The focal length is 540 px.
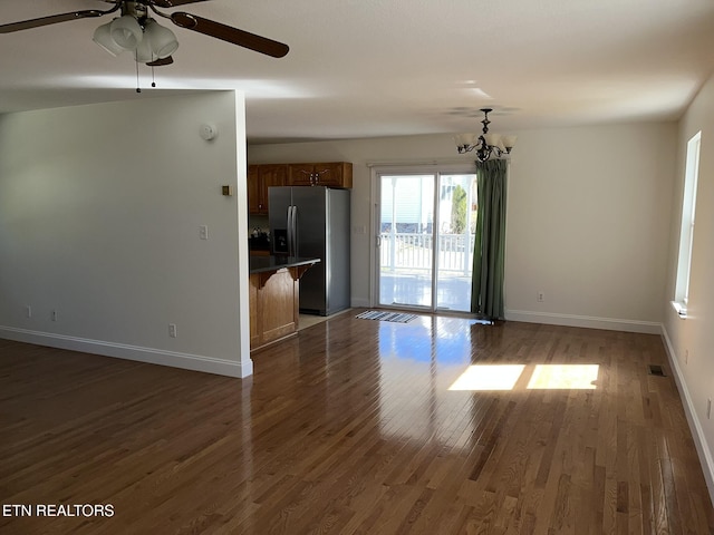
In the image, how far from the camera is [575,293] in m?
6.46

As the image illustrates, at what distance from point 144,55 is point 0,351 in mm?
4499

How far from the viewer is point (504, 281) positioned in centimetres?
681

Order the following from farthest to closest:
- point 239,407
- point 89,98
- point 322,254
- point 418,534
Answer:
point 322,254
point 89,98
point 239,407
point 418,534

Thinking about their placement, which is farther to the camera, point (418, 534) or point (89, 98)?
point (89, 98)

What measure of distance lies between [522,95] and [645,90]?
915 millimetres

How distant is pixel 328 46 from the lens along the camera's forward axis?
118 inches

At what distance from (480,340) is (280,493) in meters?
3.58

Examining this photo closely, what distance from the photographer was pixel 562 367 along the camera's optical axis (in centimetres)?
484

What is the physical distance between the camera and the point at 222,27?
2055mm

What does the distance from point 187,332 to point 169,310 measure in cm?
27

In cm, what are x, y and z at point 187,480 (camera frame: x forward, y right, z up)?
(280, -88, -111)

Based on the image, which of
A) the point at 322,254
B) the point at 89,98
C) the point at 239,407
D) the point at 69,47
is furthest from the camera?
the point at 322,254

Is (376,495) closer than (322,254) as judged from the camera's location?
Yes

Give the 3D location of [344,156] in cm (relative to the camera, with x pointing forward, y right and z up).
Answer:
(757, -18, 156)

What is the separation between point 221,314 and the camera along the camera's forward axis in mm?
4578

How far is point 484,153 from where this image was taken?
558cm

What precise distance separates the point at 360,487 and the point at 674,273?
3990 mm

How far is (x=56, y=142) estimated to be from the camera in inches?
206

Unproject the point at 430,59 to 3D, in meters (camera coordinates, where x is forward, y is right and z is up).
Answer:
(3.25, 0.44, 1.25)

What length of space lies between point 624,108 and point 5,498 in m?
5.46

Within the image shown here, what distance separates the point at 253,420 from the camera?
11.8 feet
